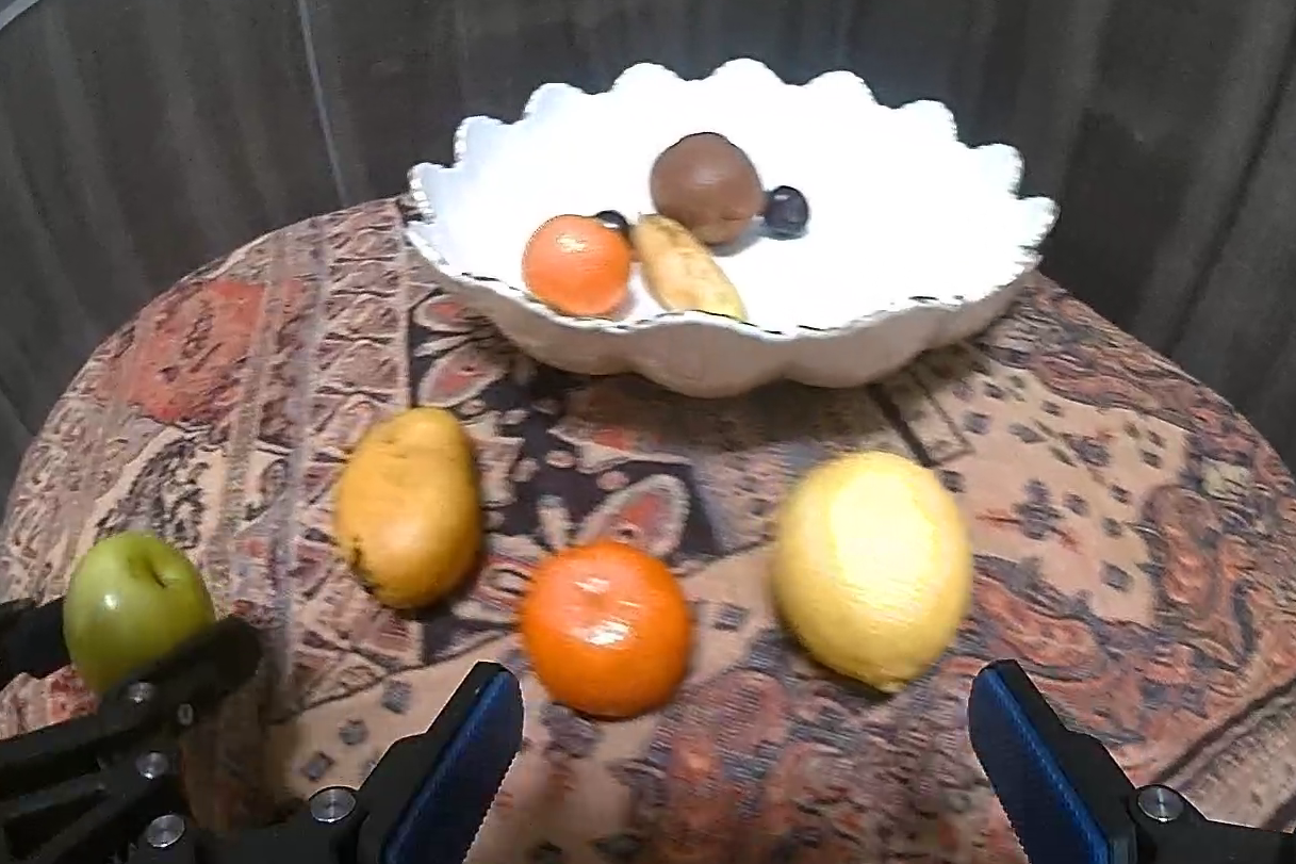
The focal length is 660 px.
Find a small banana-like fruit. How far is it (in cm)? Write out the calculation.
Pixel: (678, 265)
Edge pixels: (654, 296), (710, 255)
Apparent size = √((710 − 654)² + (296 − 255)²) = 69 px
Physical size ≈ 2.8 cm
Distance from the camera = focal length × physical size ÷ apparent size = 660 × 2.8 ÷ 69 = 26.8 cm
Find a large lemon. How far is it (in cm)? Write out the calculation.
Pixel: (873, 550)
Edge pixels: (823, 662), (920, 466)
Apparent size = √((920 − 823)² + (662 − 466)²) = 219 px
Physical size ≈ 5.6 cm
Distance from the camera = focal length × physical size ÷ apparent size = 660 × 5.6 ÷ 219 = 16.9 cm
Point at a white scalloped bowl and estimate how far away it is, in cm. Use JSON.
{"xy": [921, 242], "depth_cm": 30.8}
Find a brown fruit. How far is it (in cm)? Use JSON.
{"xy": [708, 183], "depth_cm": 28.3}
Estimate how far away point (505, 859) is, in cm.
14.1
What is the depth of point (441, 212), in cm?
24.3
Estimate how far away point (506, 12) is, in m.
0.36
